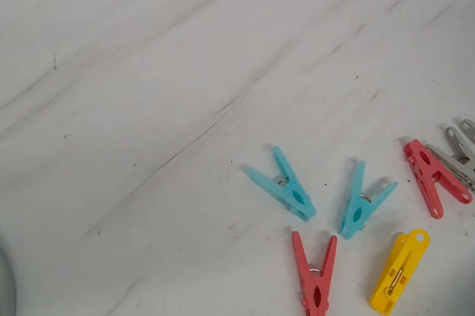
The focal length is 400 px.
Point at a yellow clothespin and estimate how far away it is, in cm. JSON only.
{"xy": [413, 242], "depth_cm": 25.9}
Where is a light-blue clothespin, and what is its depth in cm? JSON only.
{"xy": [286, 190], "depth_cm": 28.6}
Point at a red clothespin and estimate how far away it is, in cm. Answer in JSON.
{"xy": [314, 279], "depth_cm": 26.0}
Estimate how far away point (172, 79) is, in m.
0.336
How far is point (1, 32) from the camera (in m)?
0.355
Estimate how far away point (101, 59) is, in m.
0.343
